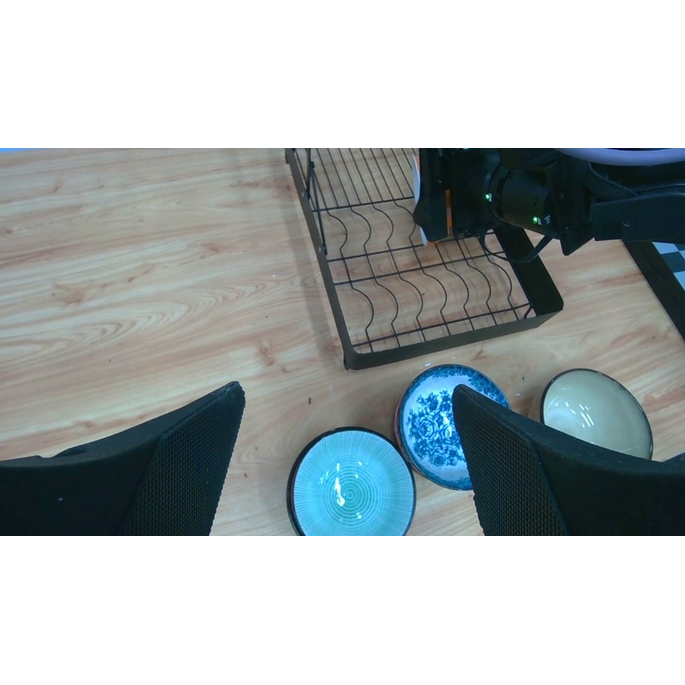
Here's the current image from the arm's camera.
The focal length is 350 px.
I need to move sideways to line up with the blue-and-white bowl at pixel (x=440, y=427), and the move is 9.9 cm to the right.
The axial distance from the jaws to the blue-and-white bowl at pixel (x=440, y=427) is 9.6 cm.
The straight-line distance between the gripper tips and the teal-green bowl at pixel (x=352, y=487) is 22.0 cm.
